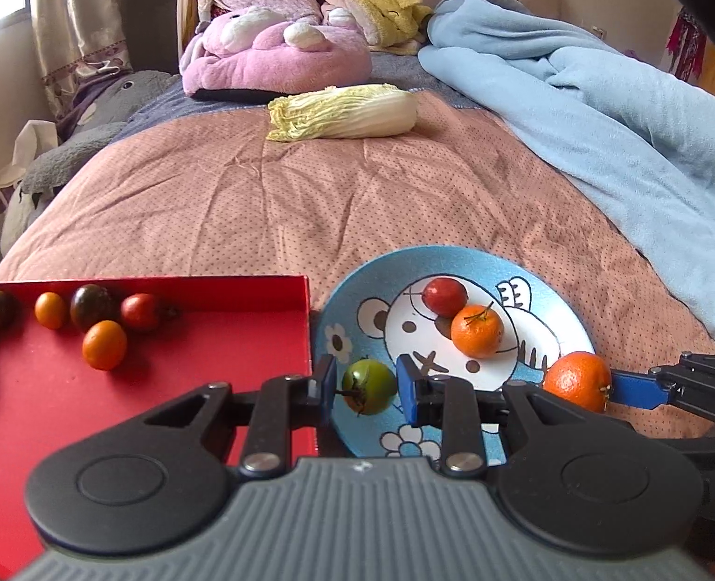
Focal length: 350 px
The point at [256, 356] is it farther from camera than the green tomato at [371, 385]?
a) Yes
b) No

a)

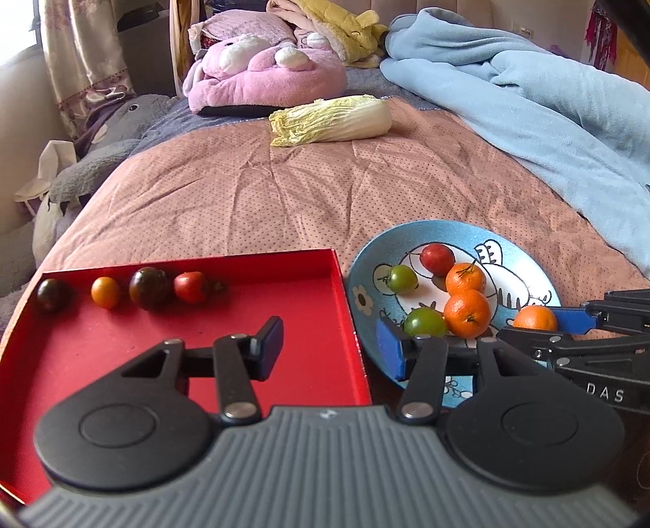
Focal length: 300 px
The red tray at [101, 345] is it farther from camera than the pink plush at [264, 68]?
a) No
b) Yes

a)

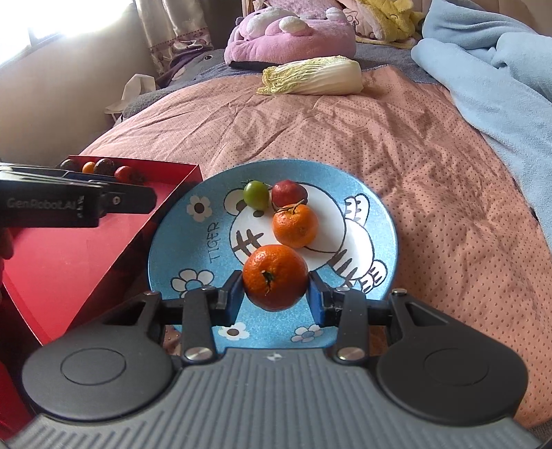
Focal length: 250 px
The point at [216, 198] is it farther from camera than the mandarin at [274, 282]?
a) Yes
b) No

a)

